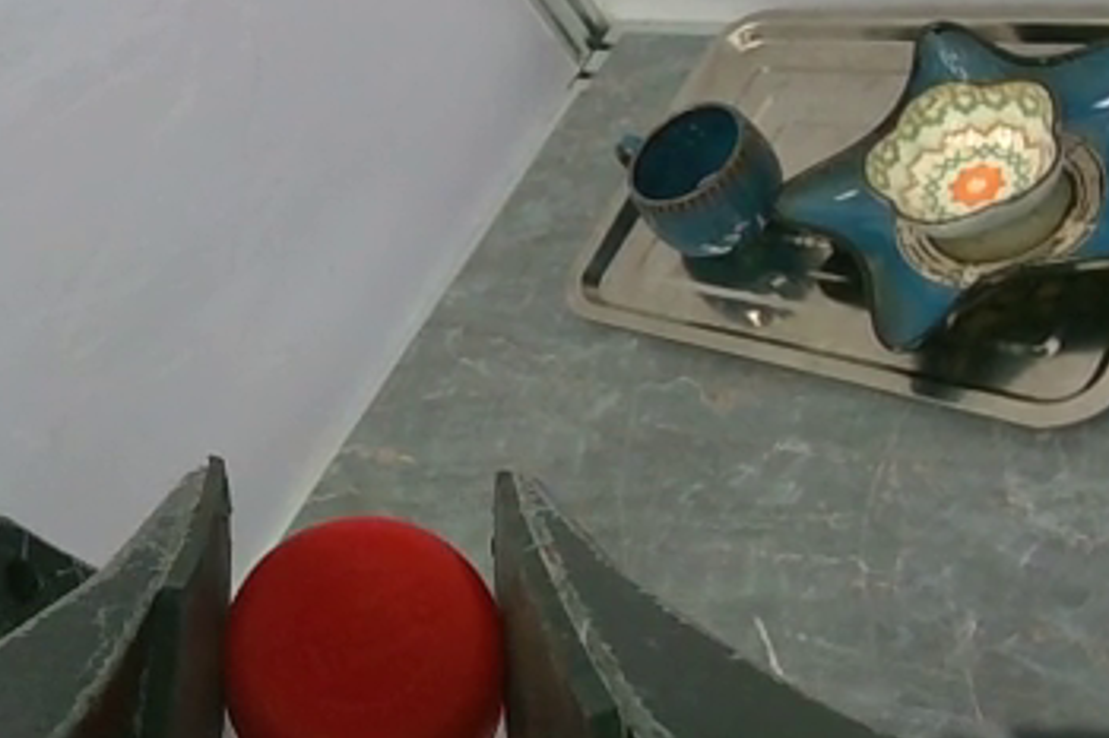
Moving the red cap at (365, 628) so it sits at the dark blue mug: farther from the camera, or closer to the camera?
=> farther
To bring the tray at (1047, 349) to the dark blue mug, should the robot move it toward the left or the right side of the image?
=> left
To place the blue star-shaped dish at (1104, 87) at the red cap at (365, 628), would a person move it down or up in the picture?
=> down
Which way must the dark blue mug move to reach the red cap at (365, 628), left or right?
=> left
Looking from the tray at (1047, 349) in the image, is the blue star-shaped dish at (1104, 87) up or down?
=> up
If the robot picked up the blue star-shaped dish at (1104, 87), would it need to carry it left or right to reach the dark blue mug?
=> left
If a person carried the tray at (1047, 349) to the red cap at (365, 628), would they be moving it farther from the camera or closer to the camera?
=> closer
